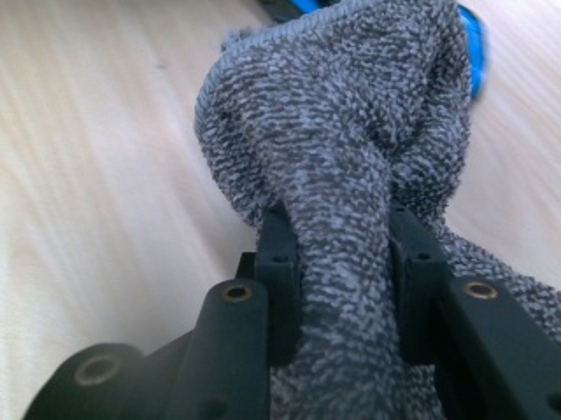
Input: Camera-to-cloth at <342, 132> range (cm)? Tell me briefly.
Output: The camera is 8.5cm from the cloth at <342, 132>.
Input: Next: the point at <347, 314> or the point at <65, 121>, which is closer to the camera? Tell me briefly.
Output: The point at <347, 314> is nearer the lens.
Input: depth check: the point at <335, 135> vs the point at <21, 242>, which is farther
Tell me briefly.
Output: That's the point at <21, 242>.
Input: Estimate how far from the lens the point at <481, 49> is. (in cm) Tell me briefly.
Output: Roughly 16.8cm from the viewpoint.
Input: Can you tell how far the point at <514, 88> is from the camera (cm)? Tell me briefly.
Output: Maybe 17.7cm.
